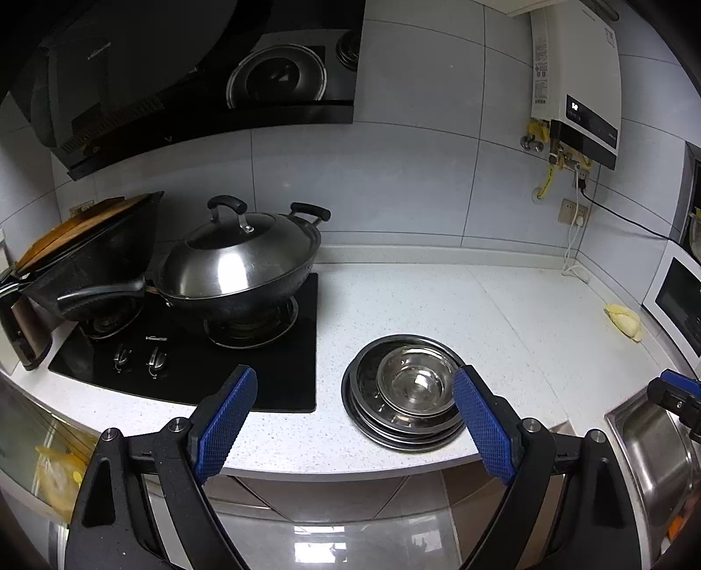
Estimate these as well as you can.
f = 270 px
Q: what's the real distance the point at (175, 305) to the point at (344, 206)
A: 0.478 metres
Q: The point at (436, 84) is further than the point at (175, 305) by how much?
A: 0.135 metres
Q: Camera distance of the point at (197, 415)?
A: 0.075 metres
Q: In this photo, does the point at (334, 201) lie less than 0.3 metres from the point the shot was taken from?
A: No
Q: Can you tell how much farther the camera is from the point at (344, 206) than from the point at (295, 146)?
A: 0.104 metres
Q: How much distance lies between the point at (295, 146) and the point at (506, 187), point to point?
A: 0.603 metres
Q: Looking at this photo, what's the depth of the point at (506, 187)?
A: 0.659 metres
